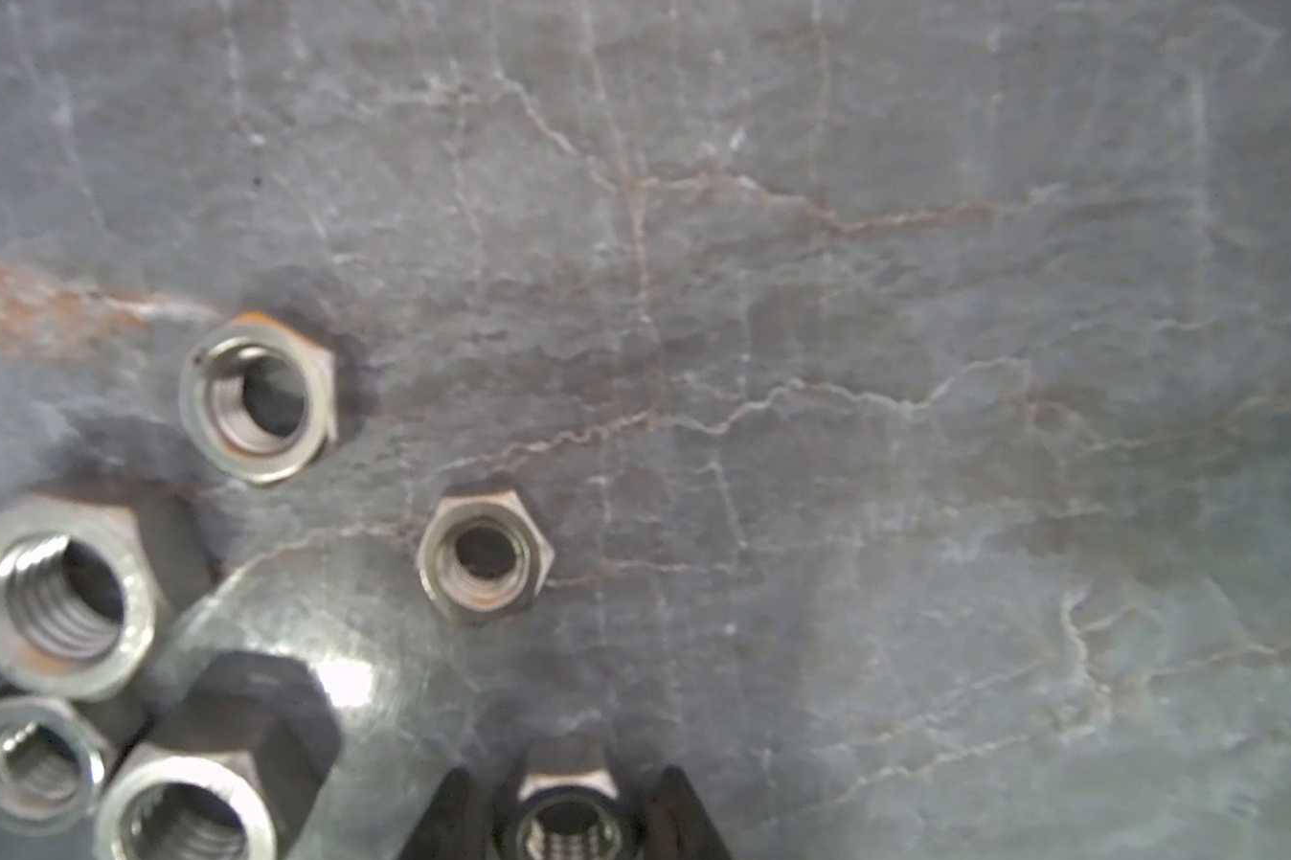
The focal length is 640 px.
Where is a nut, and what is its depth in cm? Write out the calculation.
Position in the image: (257, 394)
Edge pixels: (186, 359), (334, 443)
Apparent span = √((334 - 186)² + (443 - 359)²) = 170 px
True span ≈ 2.1 cm
Distance from the camera = focal length × true span / apparent span = 640 × 2.1 / 170 = 7.9 cm
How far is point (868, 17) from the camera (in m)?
0.079
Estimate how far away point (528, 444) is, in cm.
8.7
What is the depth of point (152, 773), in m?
0.081
